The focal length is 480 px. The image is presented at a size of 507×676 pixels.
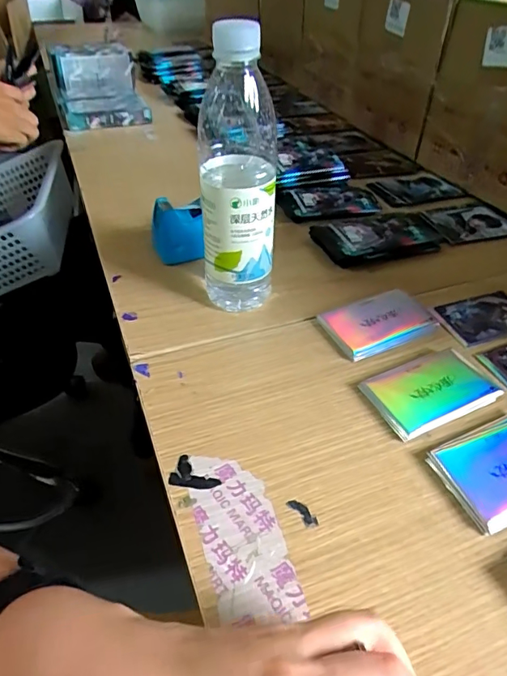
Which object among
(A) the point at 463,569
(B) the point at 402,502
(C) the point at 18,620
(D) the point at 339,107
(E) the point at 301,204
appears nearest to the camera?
(C) the point at 18,620

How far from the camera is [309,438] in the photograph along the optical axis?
0.35 m

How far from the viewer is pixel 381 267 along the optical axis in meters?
0.53

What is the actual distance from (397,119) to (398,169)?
0.327ft

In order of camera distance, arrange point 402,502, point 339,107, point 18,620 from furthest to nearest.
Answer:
point 339,107 > point 402,502 > point 18,620

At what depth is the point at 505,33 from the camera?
57.9 centimetres

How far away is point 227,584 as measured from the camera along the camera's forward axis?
0.28 m

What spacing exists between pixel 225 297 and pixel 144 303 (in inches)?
3.24

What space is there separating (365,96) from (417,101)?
0.13 m

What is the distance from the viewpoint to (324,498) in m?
0.32

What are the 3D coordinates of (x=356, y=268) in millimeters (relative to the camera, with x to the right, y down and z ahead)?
(112, -75, 526)

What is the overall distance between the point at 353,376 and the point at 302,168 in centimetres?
37.5

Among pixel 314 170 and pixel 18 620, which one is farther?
pixel 314 170

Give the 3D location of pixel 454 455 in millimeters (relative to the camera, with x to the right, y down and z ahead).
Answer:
(143, 83, 342)

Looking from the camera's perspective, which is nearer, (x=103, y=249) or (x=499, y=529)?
(x=499, y=529)

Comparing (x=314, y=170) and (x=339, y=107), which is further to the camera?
(x=339, y=107)

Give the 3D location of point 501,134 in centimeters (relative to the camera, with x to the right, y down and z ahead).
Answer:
(32.0, -26.2, 62.2)

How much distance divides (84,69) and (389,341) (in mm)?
830

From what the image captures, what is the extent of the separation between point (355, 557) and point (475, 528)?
3.22 inches

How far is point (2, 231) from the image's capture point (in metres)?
0.64

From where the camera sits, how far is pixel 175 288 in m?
0.49

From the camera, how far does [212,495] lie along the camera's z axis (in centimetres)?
31.8

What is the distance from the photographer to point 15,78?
66.7 cm
